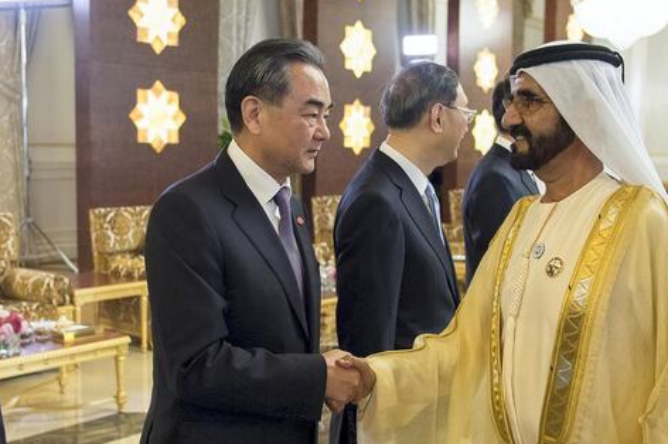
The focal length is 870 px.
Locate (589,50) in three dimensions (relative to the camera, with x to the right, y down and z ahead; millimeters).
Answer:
(495, -334, 1760)

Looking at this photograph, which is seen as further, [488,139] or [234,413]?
[488,139]

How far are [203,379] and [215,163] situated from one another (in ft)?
1.46

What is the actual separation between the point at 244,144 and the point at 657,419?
902 millimetres

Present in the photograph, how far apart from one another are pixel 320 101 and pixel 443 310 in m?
0.76

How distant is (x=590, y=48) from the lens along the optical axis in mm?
1760

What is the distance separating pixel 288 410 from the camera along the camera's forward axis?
1.53m

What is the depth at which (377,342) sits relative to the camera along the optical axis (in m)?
2.04

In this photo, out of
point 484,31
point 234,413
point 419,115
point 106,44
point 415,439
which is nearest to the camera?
point 234,413

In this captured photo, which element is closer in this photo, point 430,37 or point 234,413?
point 234,413

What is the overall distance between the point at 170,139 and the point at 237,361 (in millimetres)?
5307

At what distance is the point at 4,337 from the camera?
13.4 feet

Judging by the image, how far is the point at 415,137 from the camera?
2353mm

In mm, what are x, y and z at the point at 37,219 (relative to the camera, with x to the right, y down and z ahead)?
(-2618, -21, 7532)

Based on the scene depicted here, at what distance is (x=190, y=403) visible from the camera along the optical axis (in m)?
1.55

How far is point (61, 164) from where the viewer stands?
25.0 ft

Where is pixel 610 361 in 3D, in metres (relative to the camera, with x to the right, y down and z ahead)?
(0.50, 0.26, 1.64)

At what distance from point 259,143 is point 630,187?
0.72 m

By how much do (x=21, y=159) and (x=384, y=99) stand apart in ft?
17.8

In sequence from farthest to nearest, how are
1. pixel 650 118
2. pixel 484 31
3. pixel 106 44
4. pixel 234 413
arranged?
pixel 650 118, pixel 484 31, pixel 106 44, pixel 234 413

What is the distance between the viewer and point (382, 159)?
2.28 meters

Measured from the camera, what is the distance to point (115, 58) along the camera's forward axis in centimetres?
615
